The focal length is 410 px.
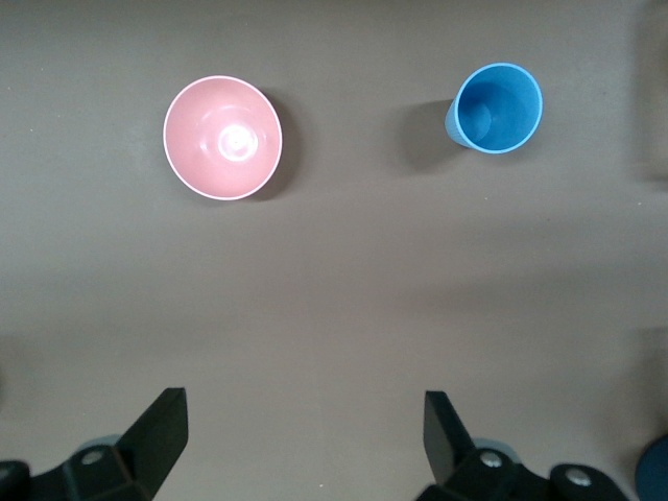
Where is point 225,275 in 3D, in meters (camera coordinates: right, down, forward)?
(-0.148, 0.031, 0.540)

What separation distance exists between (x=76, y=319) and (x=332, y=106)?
1.499ft

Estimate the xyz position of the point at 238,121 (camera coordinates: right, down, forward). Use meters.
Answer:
(-0.118, -0.158, 0.486)

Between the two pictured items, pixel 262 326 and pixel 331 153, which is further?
pixel 262 326

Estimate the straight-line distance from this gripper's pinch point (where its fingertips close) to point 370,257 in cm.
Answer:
37.1

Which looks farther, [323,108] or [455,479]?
[323,108]

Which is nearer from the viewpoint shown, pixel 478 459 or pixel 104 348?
pixel 478 459

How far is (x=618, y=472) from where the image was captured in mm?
577

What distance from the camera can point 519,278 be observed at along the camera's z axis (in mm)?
525

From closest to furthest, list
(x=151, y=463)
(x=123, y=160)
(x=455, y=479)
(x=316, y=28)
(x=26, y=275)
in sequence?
(x=455, y=479)
(x=151, y=463)
(x=316, y=28)
(x=123, y=160)
(x=26, y=275)

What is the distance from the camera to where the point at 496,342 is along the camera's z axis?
54.4cm

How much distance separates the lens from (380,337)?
54.9 centimetres

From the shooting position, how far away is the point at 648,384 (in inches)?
21.58

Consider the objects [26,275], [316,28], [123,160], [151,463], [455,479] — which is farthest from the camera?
[26,275]

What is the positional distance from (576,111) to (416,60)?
20.2 centimetres

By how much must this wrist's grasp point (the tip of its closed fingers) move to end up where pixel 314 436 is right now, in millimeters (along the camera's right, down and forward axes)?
(-21, 208, 420)

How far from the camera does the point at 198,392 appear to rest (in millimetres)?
577

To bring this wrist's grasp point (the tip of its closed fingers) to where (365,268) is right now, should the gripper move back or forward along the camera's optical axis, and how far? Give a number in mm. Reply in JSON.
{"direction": "forward", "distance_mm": 367}

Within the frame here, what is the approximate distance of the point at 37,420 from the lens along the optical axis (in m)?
0.598

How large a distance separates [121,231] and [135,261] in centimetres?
4.4

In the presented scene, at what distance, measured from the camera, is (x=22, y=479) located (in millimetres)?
101

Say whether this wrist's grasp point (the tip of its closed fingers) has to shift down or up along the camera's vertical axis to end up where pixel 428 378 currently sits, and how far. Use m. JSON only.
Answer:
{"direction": "down", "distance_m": 0.115}

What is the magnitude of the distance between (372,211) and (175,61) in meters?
0.303

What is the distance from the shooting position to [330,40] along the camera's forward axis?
47.7 centimetres

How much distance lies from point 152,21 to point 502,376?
0.639 metres

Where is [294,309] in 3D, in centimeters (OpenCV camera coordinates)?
(-5.6, 7.7, 54.6)

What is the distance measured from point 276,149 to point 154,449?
388mm
